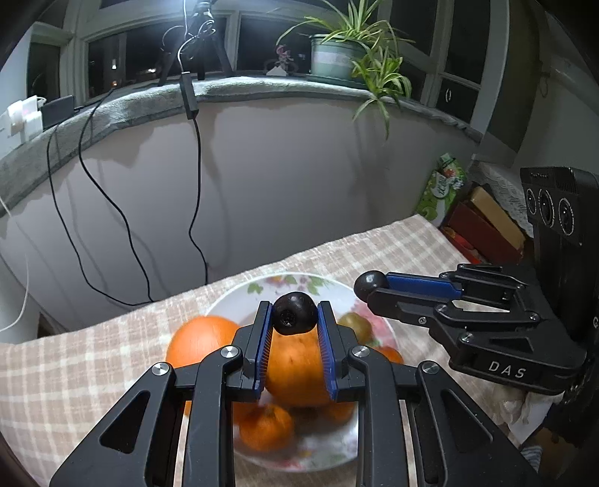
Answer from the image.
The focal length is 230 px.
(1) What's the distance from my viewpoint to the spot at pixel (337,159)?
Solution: The spot at pixel (337,159) sits about 45.0 centimeters away.
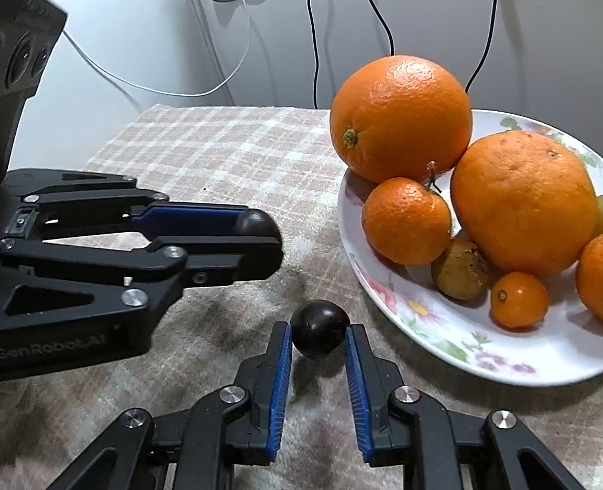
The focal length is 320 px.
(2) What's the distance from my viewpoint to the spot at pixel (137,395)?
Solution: The spot at pixel (137,395) sits about 13.9 centimeters away.
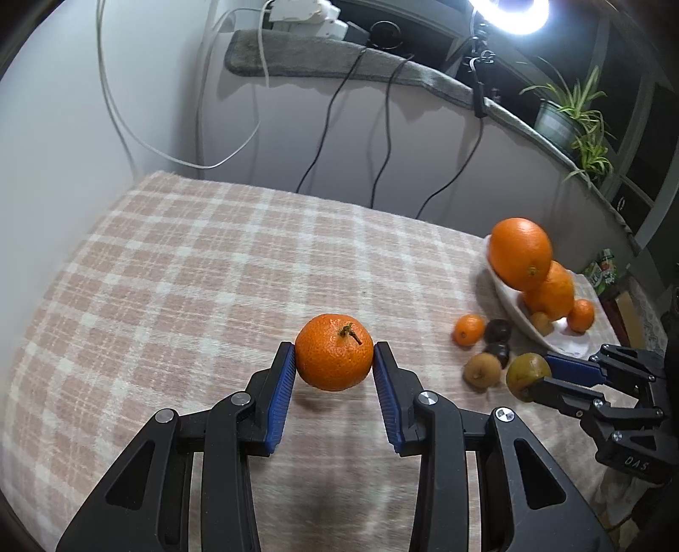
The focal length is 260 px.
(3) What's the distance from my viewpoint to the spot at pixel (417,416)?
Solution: The spot at pixel (417,416) sits about 7.4 centimeters away.
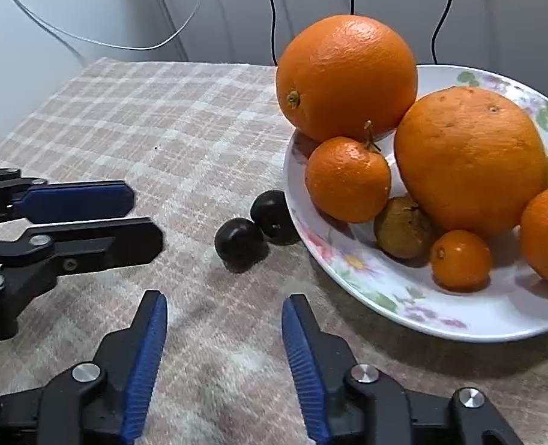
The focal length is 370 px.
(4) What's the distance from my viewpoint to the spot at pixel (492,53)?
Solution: The spot at pixel (492,53) sits about 35.7 centimeters away.
